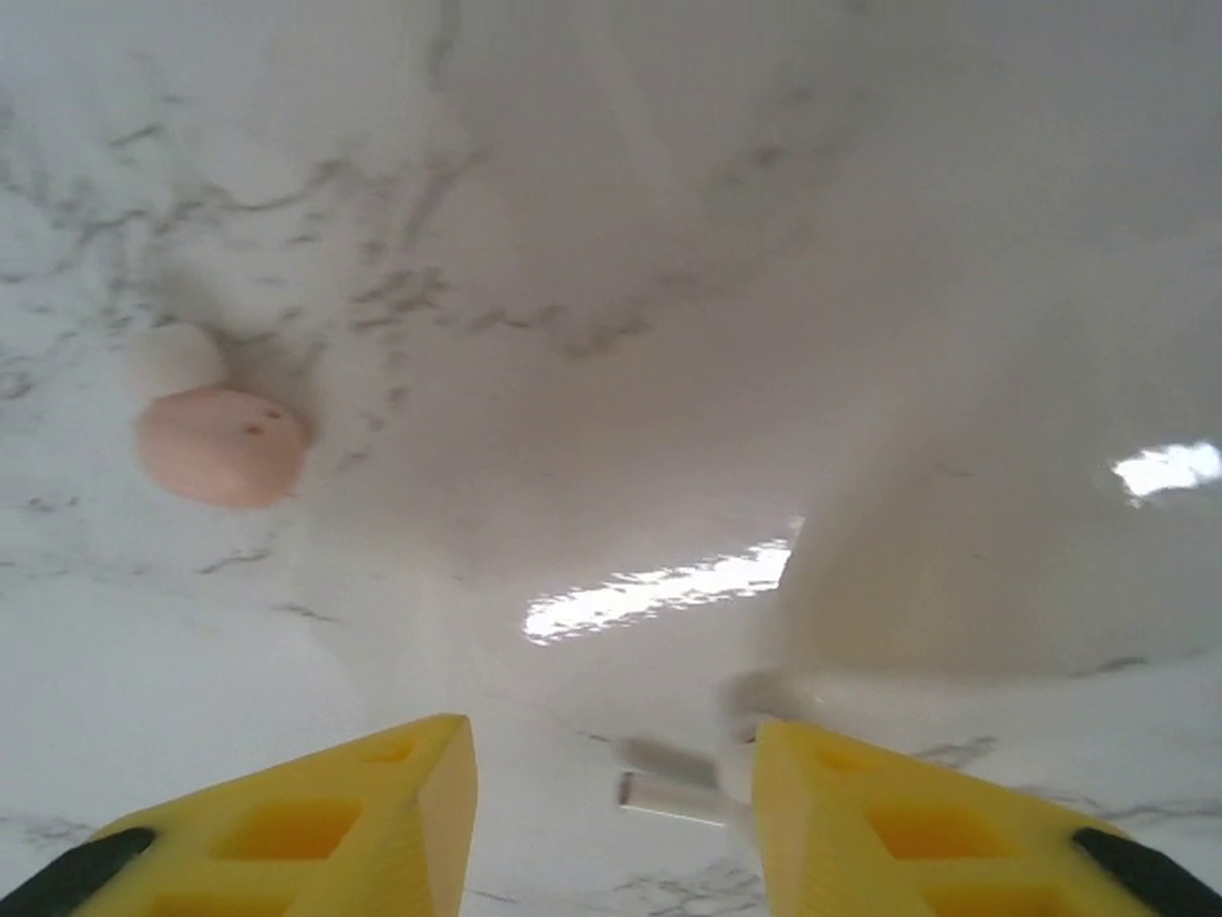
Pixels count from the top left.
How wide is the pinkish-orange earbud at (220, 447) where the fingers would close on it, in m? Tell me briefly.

The pinkish-orange earbud at (220, 447) is roughly 0.016 m across.

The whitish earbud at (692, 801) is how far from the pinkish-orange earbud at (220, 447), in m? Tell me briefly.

Straight-line distance, the pinkish-orange earbud at (220, 447) to the whitish earbud at (692, 801): 0.083 m.

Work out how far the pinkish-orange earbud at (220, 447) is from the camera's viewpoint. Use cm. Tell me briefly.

The pinkish-orange earbud at (220, 447) appears at a camera distance of 9.3 cm.

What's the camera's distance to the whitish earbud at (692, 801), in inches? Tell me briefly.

The whitish earbud at (692, 801) is at a depth of 4.4 in.

